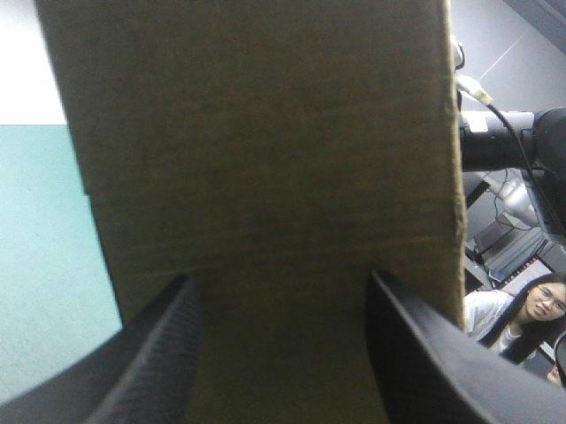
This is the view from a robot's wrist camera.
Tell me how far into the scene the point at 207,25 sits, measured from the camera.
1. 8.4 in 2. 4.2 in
2. 4.2 in
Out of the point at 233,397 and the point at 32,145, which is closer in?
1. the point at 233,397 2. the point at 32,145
1. the point at 233,397
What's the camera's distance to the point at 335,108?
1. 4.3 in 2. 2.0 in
1. 4.3 in
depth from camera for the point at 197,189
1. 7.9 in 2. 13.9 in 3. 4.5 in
3. 4.5 in
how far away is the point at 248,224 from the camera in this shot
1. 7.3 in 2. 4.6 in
2. 4.6 in
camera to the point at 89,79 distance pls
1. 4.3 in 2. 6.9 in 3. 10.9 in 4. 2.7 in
1. 4.3 in
